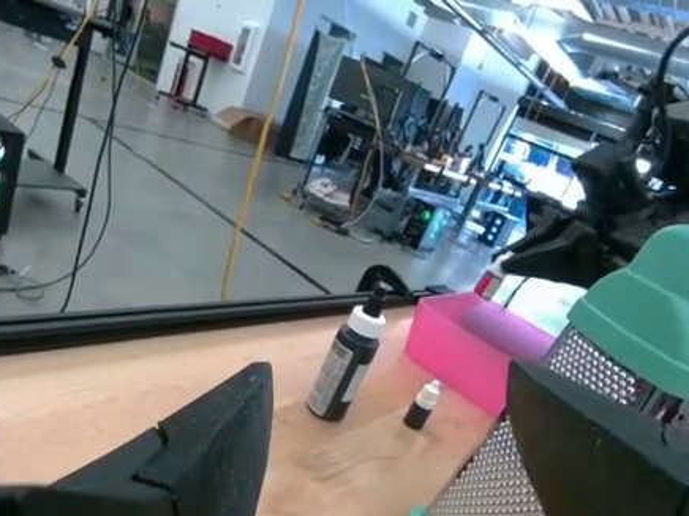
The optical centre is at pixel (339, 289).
1. where's the small dark bottle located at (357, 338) relative to the fingertips? xyz in centimeters, axes x right, y down, z forward
[0.4, 1.9, 28.6]
